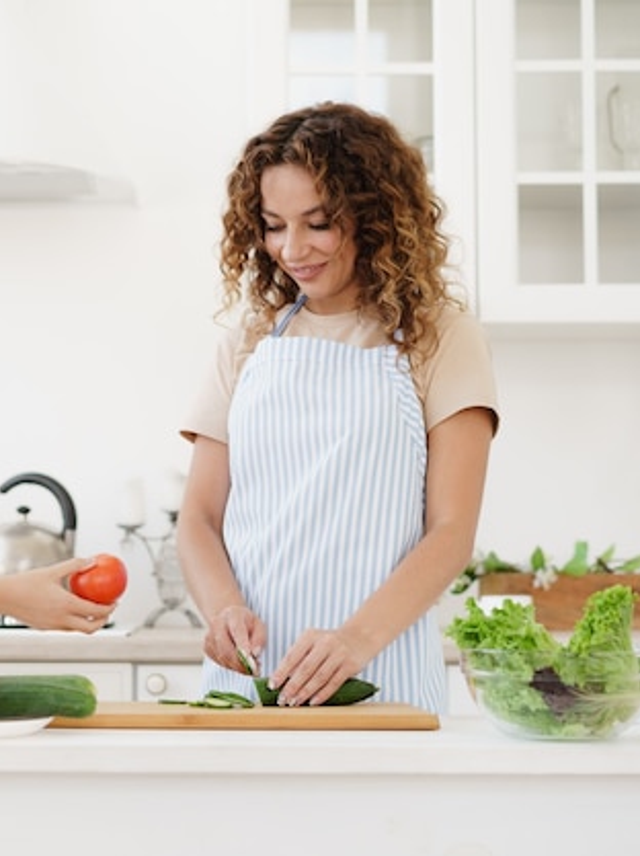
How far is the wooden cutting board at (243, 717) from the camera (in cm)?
148.7
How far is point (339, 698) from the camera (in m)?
1.658
